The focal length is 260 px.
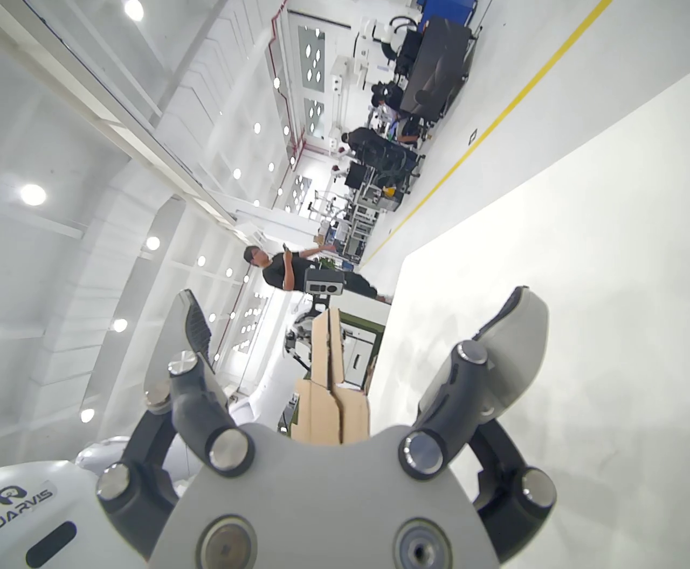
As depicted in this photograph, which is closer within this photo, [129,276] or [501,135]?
[501,135]

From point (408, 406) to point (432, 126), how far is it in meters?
4.08

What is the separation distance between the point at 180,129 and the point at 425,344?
5.10 m

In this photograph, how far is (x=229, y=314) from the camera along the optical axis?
277.68 inches

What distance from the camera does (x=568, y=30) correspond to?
128.3 cm

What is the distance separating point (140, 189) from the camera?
13.291 feet

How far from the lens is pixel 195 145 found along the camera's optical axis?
438.9 centimetres

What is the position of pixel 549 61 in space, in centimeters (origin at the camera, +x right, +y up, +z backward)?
(127.4, 127.2, -142.0)

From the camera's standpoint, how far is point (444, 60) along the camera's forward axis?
278.7 cm

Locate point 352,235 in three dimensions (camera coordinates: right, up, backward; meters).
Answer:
(0.289, 0.842, -6.063)

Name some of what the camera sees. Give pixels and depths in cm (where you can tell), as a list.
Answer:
- tabletop [566, 243]: 25.1 cm
- carton [329, 394]

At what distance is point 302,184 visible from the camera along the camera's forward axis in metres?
6.71

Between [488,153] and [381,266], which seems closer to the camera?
[488,153]

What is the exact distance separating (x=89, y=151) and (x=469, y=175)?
184.08 inches

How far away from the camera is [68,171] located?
10.071ft

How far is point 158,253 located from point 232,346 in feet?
10.70

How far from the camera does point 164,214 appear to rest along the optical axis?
4.77m

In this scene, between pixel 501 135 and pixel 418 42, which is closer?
pixel 501 135
